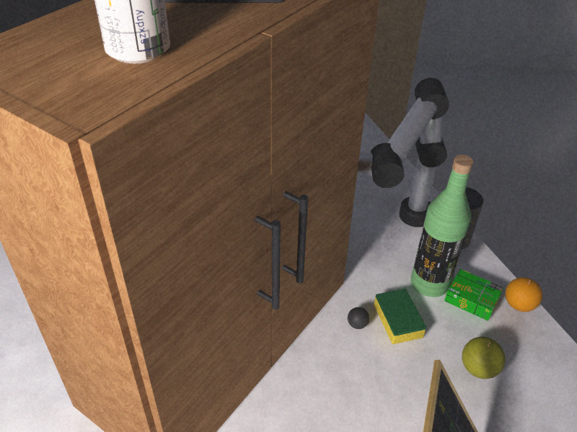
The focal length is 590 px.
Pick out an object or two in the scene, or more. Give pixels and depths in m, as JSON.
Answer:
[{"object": "bottle", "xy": [443, 233], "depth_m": 1.023}, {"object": "box", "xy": [474, 294], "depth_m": 1.104}, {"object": "sponge", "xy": [399, 316], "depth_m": 1.061}, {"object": "ball", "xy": [358, 317], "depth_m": 1.051}]

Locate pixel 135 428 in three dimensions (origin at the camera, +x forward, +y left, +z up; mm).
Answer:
(806, 209, -291)

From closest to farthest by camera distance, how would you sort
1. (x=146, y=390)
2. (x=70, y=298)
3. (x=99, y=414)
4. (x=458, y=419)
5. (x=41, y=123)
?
1. (x=41, y=123)
2. (x=70, y=298)
3. (x=146, y=390)
4. (x=458, y=419)
5. (x=99, y=414)

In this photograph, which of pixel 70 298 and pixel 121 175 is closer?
pixel 121 175

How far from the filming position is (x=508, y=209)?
8.094ft

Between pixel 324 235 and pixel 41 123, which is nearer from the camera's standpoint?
pixel 41 123

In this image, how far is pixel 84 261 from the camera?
22.63 inches

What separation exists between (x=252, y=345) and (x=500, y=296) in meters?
0.53

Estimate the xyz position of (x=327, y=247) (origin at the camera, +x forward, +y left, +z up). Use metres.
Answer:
(0.992, -0.065, -0.053)

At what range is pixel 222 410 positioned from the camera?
0.91m

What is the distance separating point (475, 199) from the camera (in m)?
1.17

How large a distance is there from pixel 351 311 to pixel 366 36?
0.50 m

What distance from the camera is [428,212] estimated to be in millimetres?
1037

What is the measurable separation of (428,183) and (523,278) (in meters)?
0.26

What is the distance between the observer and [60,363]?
0.85 metres

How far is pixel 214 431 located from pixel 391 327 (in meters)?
0.35

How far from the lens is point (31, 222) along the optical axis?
0.60 meters

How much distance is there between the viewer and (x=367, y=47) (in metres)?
0.80
